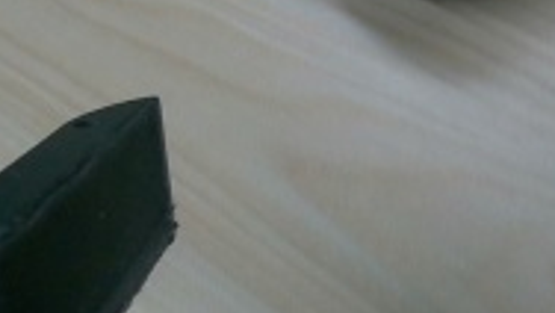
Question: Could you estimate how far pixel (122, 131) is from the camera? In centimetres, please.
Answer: Pixel (122, 131) sits about 8.2 centimetres away.

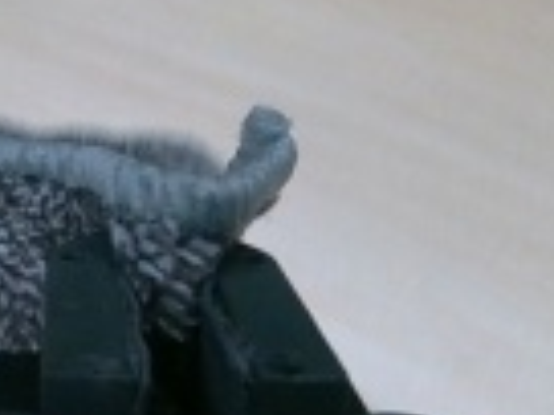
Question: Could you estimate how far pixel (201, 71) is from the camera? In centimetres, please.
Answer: Pixel (201, 71) sits about 29.8 centimetres away.

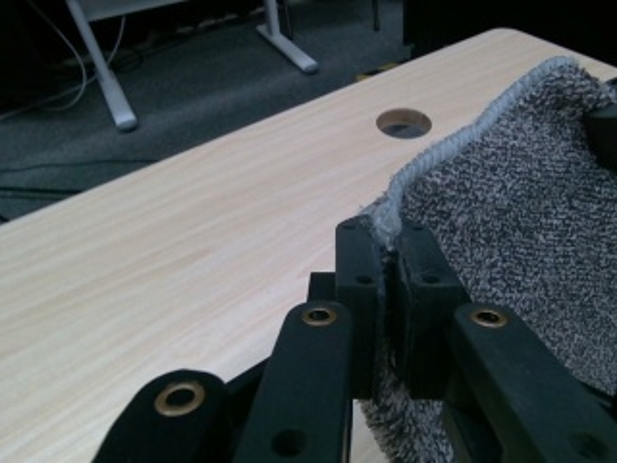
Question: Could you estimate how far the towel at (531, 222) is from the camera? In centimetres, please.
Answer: The towel at (531, 222) sits about 12.8 centimetres away.

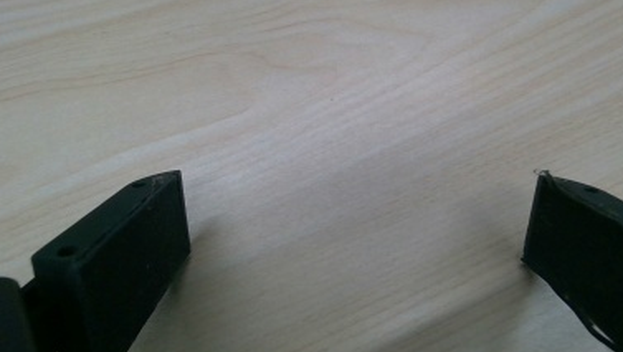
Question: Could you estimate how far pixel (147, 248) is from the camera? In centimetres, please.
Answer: Pixel (147, 248) sits about 7.4 centimetres away.

